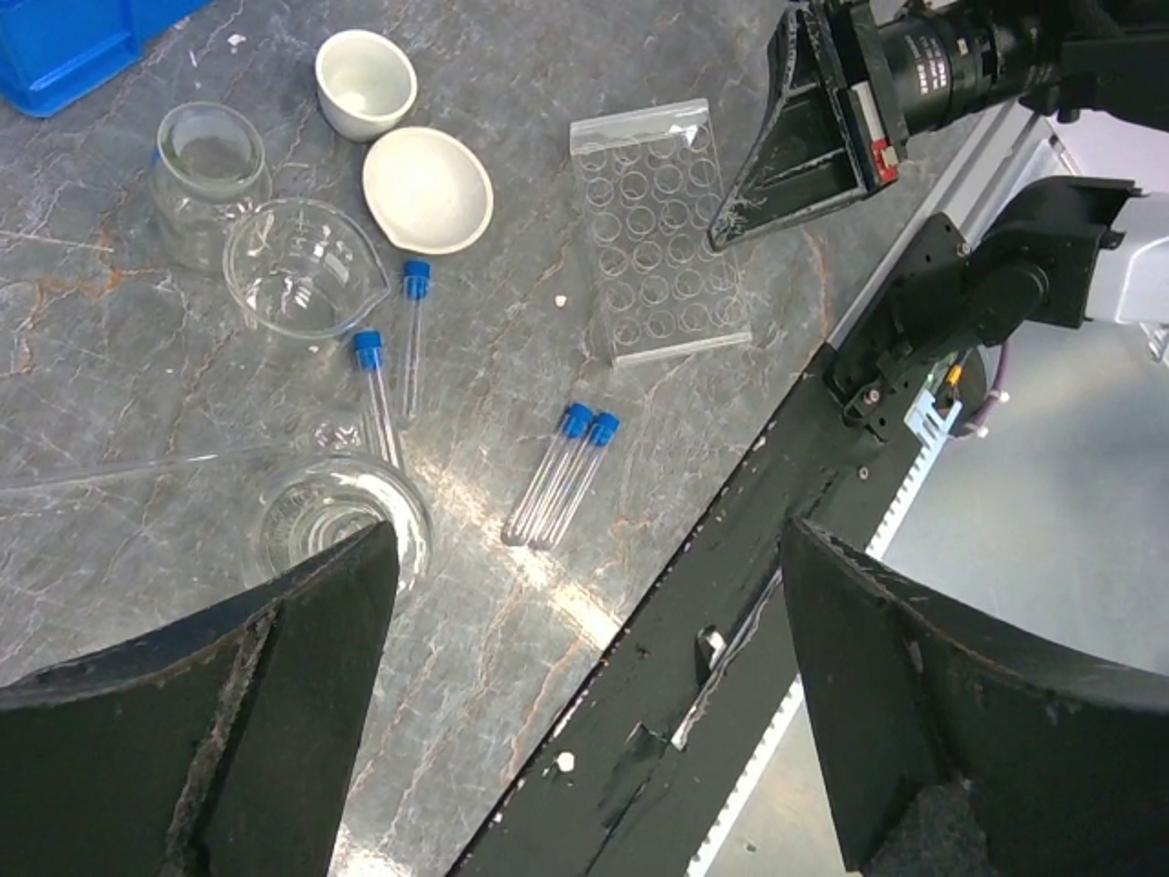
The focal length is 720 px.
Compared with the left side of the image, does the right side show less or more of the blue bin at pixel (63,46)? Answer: less
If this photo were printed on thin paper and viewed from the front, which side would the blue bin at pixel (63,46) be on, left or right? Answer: left
